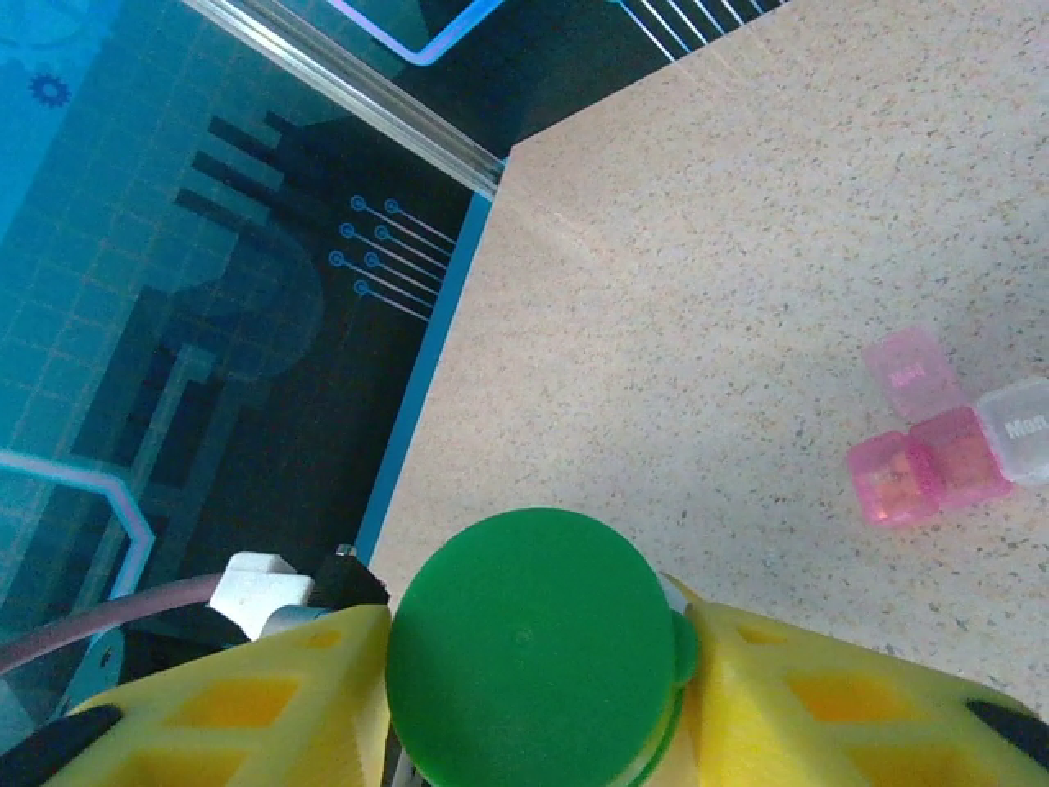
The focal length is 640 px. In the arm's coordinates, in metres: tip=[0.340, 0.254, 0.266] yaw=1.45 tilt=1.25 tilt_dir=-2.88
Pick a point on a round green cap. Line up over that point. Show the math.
Round green cap: pixel (533, 648)
Spot straight below the gripper: (536, 638)
Offset right in the image ≈ 0.009 m
Offset up in the image ≈ -0.005 m
Image right, in the arm's axes = (cos(yaw), sin(yaw)) = (cos(1.45), sin(1.45)) = (0.121, 0.993)
Image up, in the arm's axes = (-sin(yaw), cos(yaw)) = (-0.993, 0.121)
Move = offset right × image right + offset up × image up = 0.009 × (0.121, 0.993) + (-0.005) × (-0.993, 0.121) = (0.006, 0.008) m
New position = tip + move = (0.340, 0.254) + (0.006, 0.008) = (0.346, 0.262) m
Distance to move = √(0.006² + 0.008²) = 0.010 m
Already lined up (within 0.02 m)? 0.010 < 0.02, so yes
